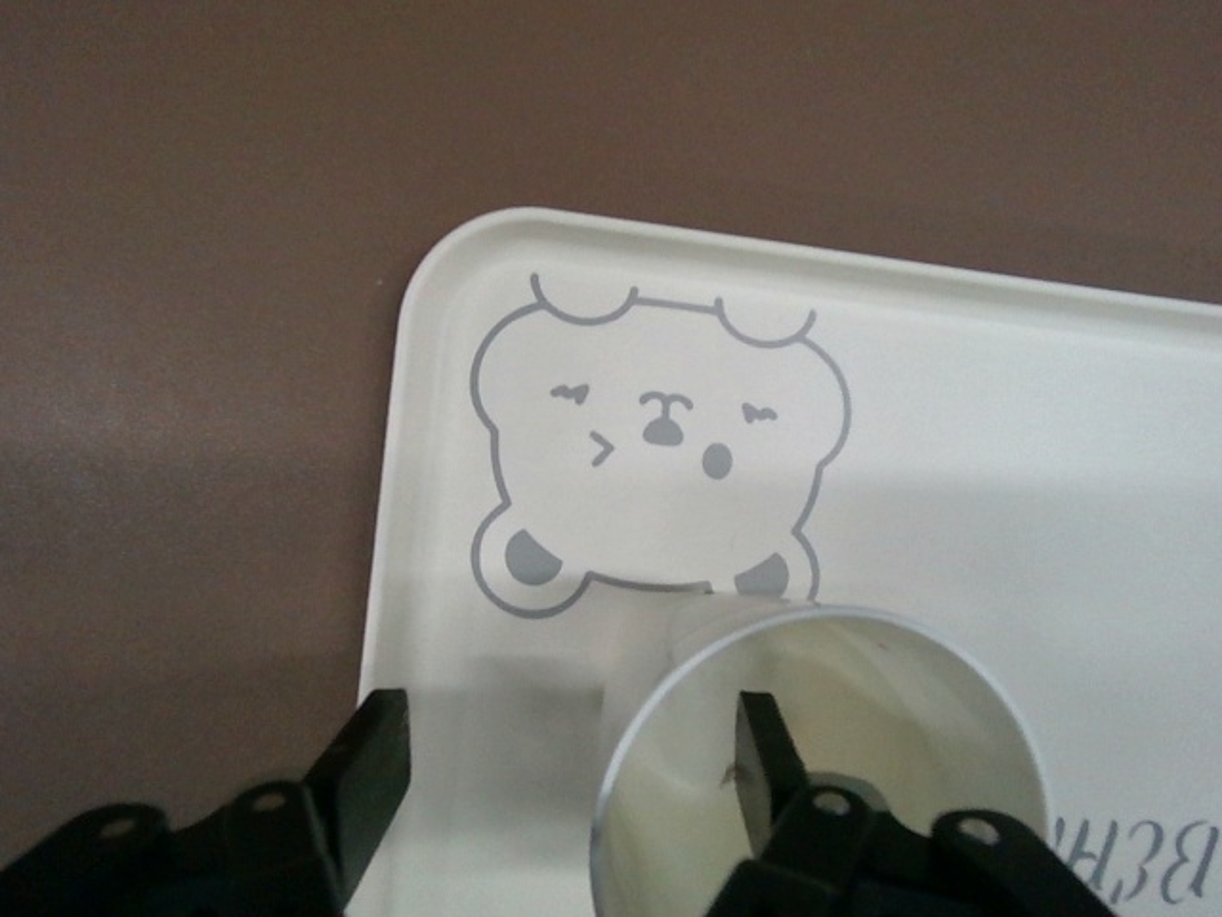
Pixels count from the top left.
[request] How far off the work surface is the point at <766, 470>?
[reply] 0.000 m.
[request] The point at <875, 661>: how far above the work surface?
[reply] 0.022 m.
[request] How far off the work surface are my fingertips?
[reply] 0.034 m.
